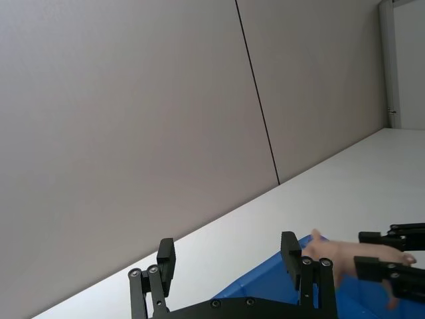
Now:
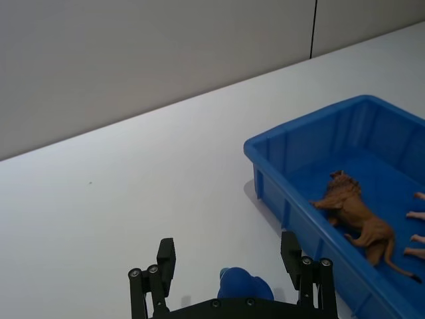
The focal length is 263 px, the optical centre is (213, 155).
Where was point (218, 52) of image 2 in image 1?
[192, 198]
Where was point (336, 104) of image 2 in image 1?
hidden
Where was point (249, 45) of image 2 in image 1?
[219, 187]
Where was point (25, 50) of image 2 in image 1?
[23, 235]
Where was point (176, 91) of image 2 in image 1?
[158, 239]
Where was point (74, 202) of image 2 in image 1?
out of view
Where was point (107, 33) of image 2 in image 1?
[93, 206]
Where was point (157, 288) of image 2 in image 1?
on the gripper
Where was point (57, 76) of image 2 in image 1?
[49, 250]
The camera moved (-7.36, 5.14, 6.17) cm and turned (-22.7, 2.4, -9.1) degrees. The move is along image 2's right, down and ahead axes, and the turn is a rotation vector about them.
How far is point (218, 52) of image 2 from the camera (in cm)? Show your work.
Same point in image 1: (192, 198)
Lens distortion: small
With the camera's turn undone = (192, 198) rotated by (22.7, -2.4, 9.1) degrees = (182, 88)
Parallax in x = 182 − 218 = -36 px
Pixels from centre = 182 − 213 = -31 px
Depth = (focal length × move right − pixels from centre × move ahead) ÷ parallax = (263 × (-7.36) − (-31) × 6.17) ÷ (-36) = (-1935.68 − (-191.27)) ÷ (-36) = -1744.41 ÷ (-36) = 48.5 cm
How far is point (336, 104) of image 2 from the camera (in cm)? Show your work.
Same point in image 1: hidden, so can't triangulate
Depth ≈ 29.9 cm
